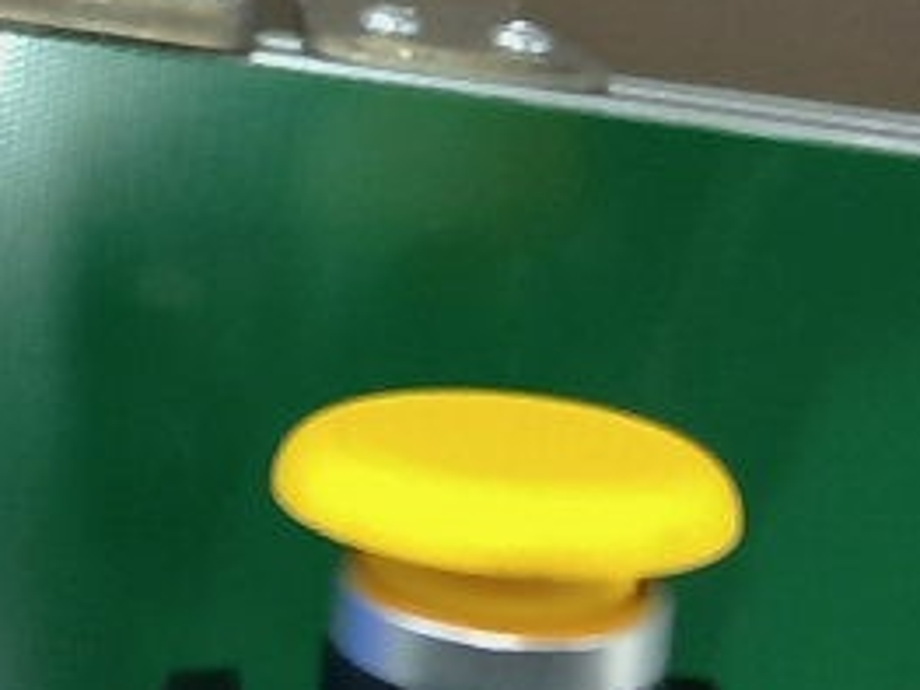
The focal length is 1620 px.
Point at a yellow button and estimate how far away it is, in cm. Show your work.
Pixel: (526, 492)
Opposite edges: (288, 507), (739, 507)
Apparent size = 739 - 288 = 451 px
Physical size ≈ 4.0 cm
Depth = focal length * physical size / apparent size = 1620 * 4.0 / 451 = 14.4 cm
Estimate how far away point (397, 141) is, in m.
0.173
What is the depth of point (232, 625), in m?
0.185
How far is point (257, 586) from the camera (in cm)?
18.4
